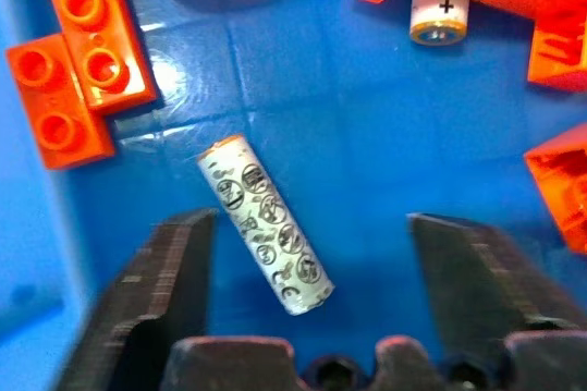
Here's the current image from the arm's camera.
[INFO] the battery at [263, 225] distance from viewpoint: 11 centimeters.
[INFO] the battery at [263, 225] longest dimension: 5 centimeters.
